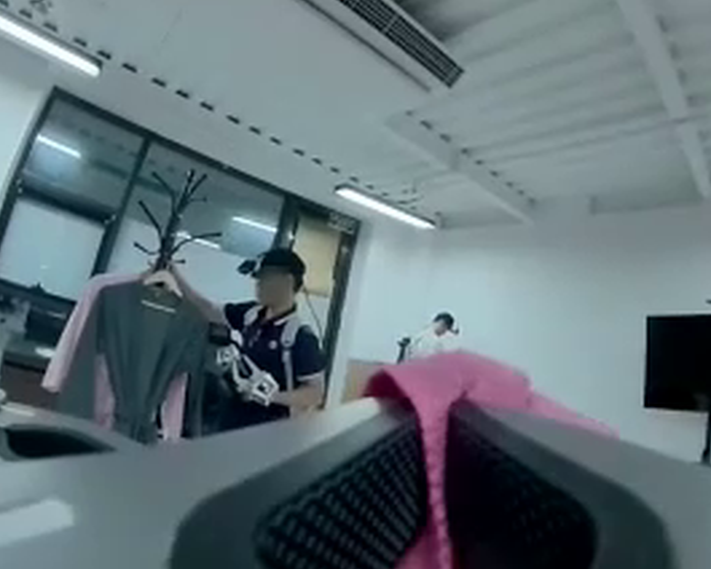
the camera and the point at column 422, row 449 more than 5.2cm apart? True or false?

True.

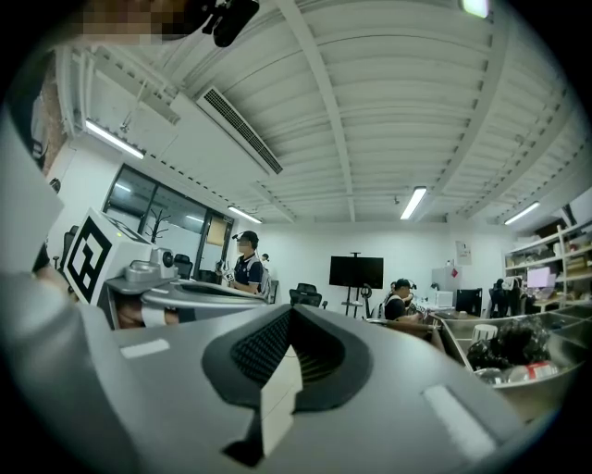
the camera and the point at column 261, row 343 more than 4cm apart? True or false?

True.

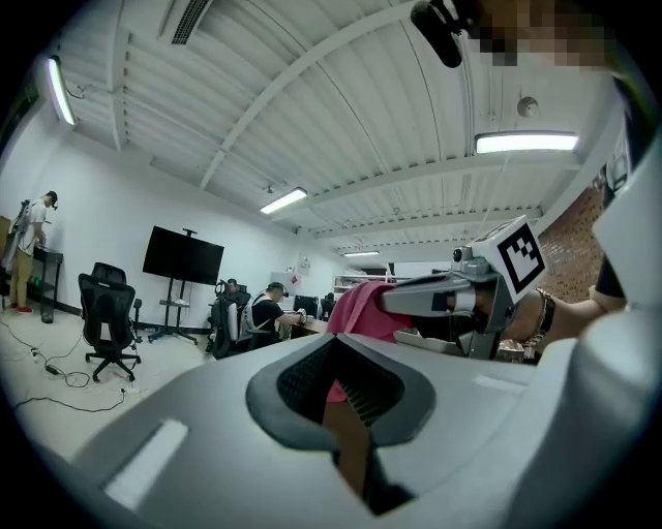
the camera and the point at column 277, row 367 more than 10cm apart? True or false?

False.

